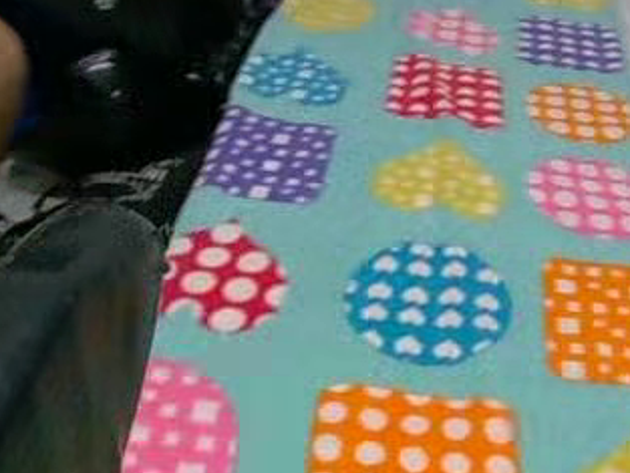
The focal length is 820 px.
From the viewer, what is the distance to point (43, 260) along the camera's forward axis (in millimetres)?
79

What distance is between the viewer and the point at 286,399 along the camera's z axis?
22.57 inches

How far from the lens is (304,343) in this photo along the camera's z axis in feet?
2.019

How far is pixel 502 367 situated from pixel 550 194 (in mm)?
240

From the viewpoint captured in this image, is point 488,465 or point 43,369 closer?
point 43,369

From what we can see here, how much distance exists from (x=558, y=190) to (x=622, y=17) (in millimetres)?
479

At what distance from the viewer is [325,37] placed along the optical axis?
1003mm

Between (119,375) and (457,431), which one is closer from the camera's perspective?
(119,375)

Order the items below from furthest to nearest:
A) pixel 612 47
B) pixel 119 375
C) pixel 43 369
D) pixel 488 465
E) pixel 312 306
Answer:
pixel 612 47
pixel 312 306
pixel 488 465
pixel 119 375
pixel 43 369

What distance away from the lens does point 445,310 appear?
648mm

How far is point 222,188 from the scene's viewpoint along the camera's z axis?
2.499 feet

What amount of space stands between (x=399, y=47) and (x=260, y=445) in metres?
0.602

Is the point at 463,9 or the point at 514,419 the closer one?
the point at 514,419

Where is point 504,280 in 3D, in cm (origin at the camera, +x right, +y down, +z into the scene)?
(15.8, 3.7, 67.9)

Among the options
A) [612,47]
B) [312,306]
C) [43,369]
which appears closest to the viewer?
[43,369]

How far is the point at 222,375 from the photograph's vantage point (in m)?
0.588

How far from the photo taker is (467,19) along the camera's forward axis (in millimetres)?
1076

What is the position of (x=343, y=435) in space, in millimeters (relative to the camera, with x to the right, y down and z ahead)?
(20, 132, 551)

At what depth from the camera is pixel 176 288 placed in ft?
2.145

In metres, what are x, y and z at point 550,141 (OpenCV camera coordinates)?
(0.249, -0.099, 0.852)

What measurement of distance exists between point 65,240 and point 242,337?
0.542m

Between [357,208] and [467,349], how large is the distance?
0.188 metres

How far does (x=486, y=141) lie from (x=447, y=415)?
366 millimetres
